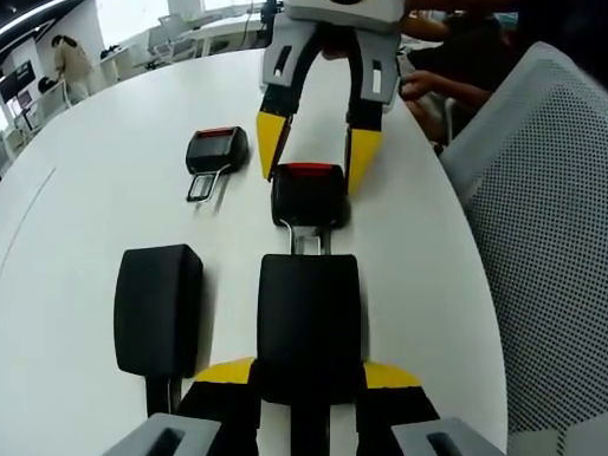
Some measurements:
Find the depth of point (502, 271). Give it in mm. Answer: 170 mm
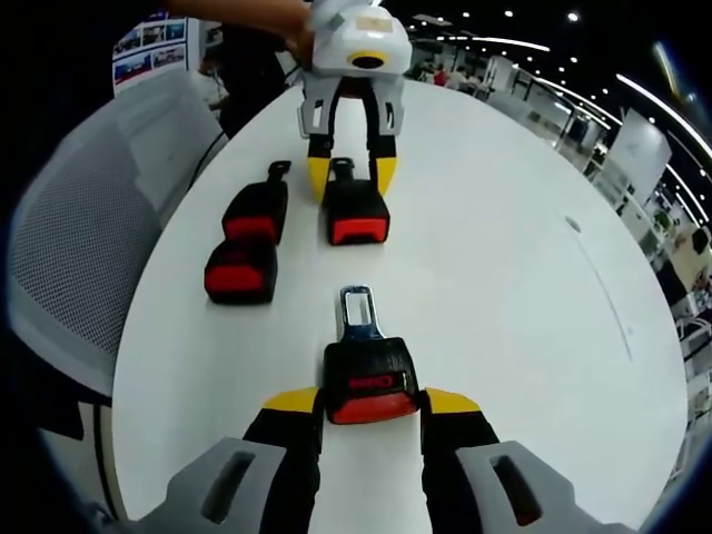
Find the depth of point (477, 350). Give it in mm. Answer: 156 mm
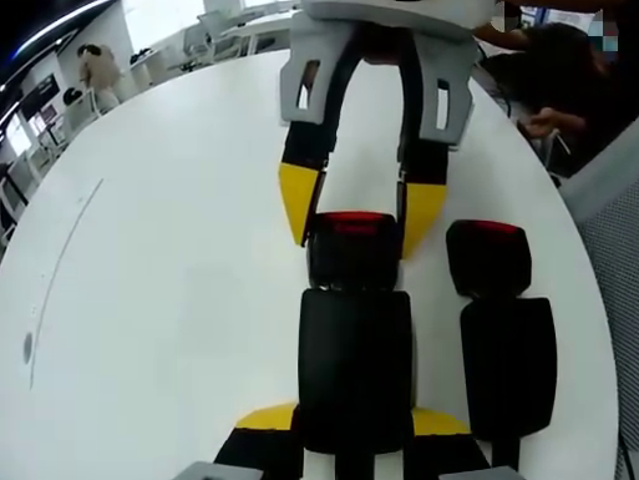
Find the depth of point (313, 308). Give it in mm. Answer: 121 mm
